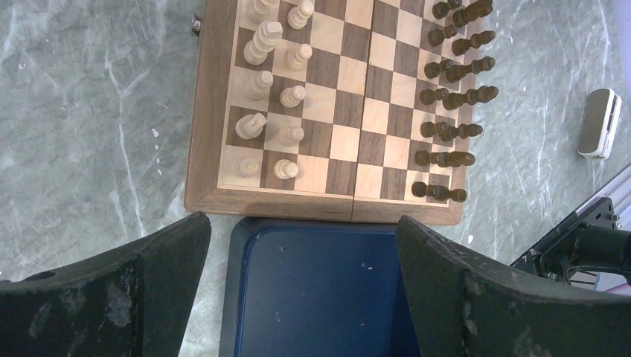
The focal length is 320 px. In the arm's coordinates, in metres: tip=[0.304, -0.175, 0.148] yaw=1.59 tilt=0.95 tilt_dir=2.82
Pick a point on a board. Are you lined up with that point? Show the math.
Board: at (360, 115)
Going straight down, the gripper lands at: (246, 199)
Error right in the image: about 0.103 m
Error up in the image: about 0.075 m
Image right, in the arm's axes = (cos(yaw), sin(yaw)) = (cos(1.59), sin(1.59)) = (-0.019, 1.000)
Image up, in the arm's axes = (-sin(yaw), cos(yaw)) = (-1.000, -0.019)
Move = error right * image right + error up * image up = 0.103 * (-0.019, 1.000) + 0.075 * (-1.000, -0.019) = (-0.077, 0.102) m
Target = tip + move = (0.304, -0.175) + (-0.077, 0.102) = (0.227, -0.073) m
Distance to move = sqrt((-0.077)^2 + 0.102^2) = 0.128 m
Lined up (within 0.02 m)? 0.128 >= 0.02, so no
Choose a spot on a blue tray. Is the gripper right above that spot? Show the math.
Blue tray: at (316, 303)
Going straight down, the gripper lands at: (246, 199)
Error right in the image: about 0.074 m
Error up in the image: about -0.104 m
Image right, in the arm's axes = (cos(yaw), sin(yaw)) = (cos(1.59), sin(1.59)) = (-0.019, 1.000)
Image up, in the arm's axes = (-sin(yaw), cos(yaw)) = (-1.000, -0.019)
Move = error right * image right + error up * image up = 0.074 * (-0.019, 1.000) + (-0.104) * (-1.000, -0.019) = (0.103, 0.076) m
Target = tip + move = (0.304, -0.175) + (0.103, 0.076) = (0.407, -0.099) m
Distance to move = sqrt(0.103^2 + 0.076^2) = 0.128 m
Lined up (within 0.02 m)? 0.128 >= 0.02, so no
